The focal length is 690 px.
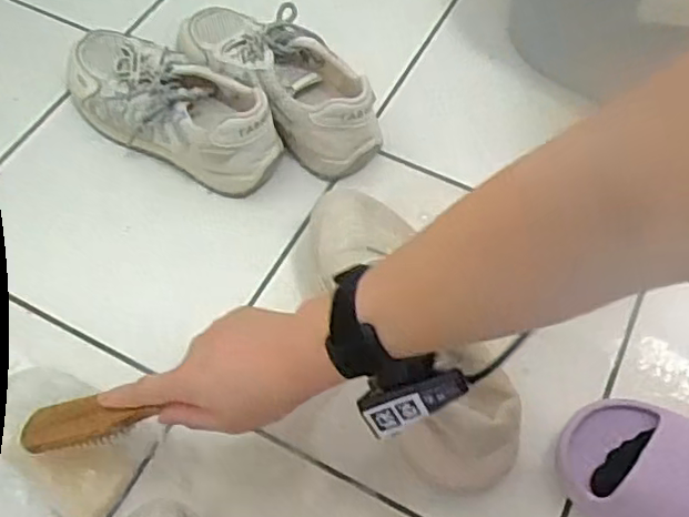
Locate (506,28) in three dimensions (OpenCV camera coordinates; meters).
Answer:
(0.182, -0.258, 0.778)

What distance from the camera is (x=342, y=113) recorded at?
2.011 ft

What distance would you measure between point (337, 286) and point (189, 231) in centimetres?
27.7

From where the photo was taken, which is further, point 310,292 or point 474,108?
point 474,108

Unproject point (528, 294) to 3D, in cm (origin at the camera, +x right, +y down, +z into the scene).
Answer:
(8.5, 1.7, 31.9)

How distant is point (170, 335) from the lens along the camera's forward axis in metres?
0.625

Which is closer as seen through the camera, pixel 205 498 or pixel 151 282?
pixel 205 498

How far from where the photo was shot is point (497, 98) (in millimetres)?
784

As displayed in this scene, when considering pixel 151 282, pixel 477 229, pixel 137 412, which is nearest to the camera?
pixel 477 229

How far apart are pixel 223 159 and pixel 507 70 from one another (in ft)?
1.155

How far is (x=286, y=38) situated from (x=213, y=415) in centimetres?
37.5

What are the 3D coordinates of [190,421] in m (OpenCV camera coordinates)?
(-0.103, 0.109, 0.465)

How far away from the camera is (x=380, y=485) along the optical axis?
0.526 metres

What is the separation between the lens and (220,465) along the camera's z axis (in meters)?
0.537

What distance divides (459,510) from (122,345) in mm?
320

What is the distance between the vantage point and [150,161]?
0.683m

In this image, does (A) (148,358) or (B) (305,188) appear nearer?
(A) (148,358)

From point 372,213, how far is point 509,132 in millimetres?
293

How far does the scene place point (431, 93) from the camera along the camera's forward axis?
30.28 inches

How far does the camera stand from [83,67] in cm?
68.4

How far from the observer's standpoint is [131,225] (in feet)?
2.105

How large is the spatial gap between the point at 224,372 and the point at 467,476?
194 mm

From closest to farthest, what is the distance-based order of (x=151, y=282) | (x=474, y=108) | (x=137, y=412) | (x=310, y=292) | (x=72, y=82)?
(x=137, y=412) → (x=310, y=292) → (x=151, y=282) → (x=72, y=82) → (x=474, y=108)
